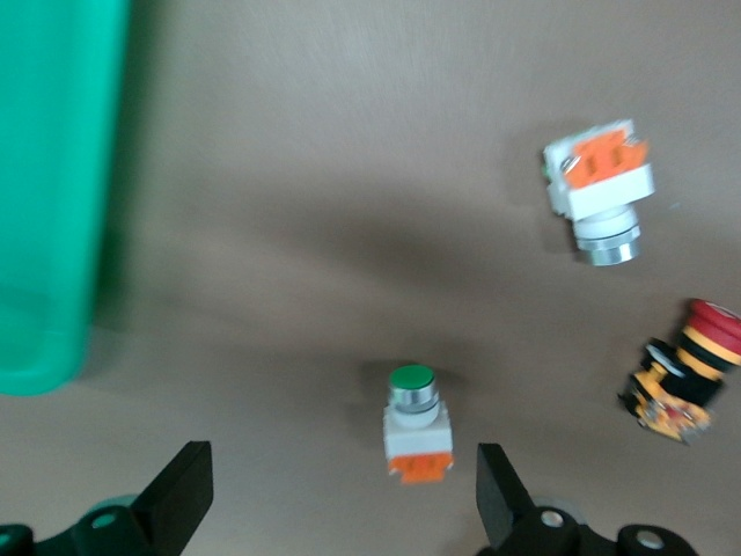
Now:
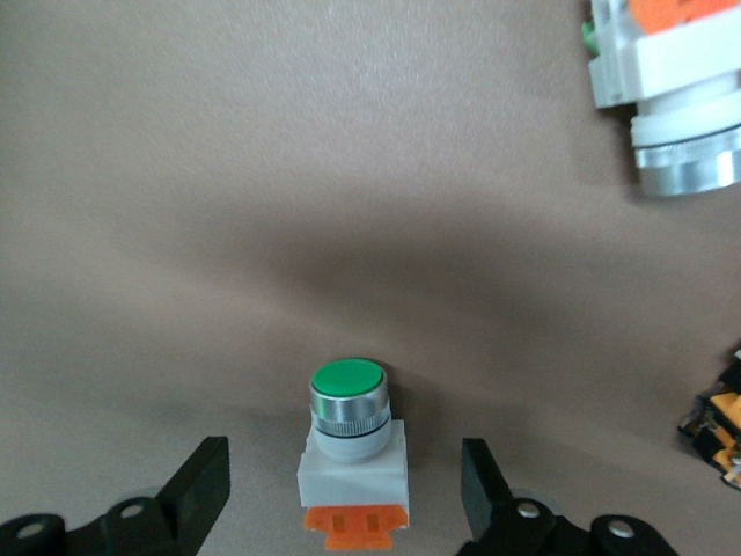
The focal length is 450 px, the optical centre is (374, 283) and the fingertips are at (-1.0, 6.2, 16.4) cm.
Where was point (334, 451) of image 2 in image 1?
[406, 421]
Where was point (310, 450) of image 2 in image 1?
[390, 420]
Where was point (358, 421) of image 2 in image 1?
[420, 403]
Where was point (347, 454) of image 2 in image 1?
[414, 423]
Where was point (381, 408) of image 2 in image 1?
[433, 395]
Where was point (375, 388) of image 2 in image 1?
[429, 384]
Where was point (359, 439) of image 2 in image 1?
[421, 414]
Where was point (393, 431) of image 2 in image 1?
[440, 408]
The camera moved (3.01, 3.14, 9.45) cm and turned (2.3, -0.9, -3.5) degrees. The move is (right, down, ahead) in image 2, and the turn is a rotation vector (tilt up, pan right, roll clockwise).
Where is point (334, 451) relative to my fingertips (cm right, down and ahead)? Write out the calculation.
Match in image 1: (406, 421)
Lens distortion: small
Without the rotation = (406, 421) rotated by (-2.3, 0.9, 3.5) degrees = (404, 443)
Shift in x = 404 - 334 = 70 px
Pixels from centre = 404 - 374 = 30 px
Depth = (focal length * move right - pixels from centre * move ahead) / shift = (450 * 3.01 - 30 * 9.45) / 70 = (1354.5 - 283.5) / 70 = 1071 / 70 = 15.3 cm
Right of the camera = (x - centre x) * depth / focal length = (334 - 374) * 15.3 / 450 = -1.4 cm
Down from the camera = (y - centre y) * depth / focal length = (451 - 283) * 15.3 / 450 = 5.7 cm
From the fingertips = (right, down, depth) - fingertips = (-1.4, 5.7, 15.3) - (-1.0, 6.2, 16.4) = (-0.4, -0.5, -1.1) cm
Would closing now pinch that exact spot? yes
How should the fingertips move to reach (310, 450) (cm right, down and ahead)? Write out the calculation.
Match in image 1: (390, 420)
Lens distortion: small
Without the rotation = (390, 420) rotated by (-2.3, 0.9, 3.5) degrees = (388, 441)
Shift in x = 388 - 310 = 78 px
Pixels from centre = 388 - 374 = 14 px
Depth = (focal length * move right - pixels from centre * move ahead) / shift = (450 * 3.01 - 14 * 9.45) / 78 = (1354.5 - 132.3) / 78 = 1222.2 / 78 = 15.7 cm
Right of the camera = (x - centre x) * depth / focal length = (310 - 374) * 15.7 / 450 = -2.2 cm
Down from the camera = (y - centre y) * depth / focal length = (450 - 283) * 15.7 / 450 = 5.8 cm
From the fingertips = (right, down, depth) - fingertips = (-2.2, 5.8, 15.7) - (-1.0, 6.2, 16.4) = (-1.2, -0.4, -0.7) cm
Would closing now pinch that exact spot? yes
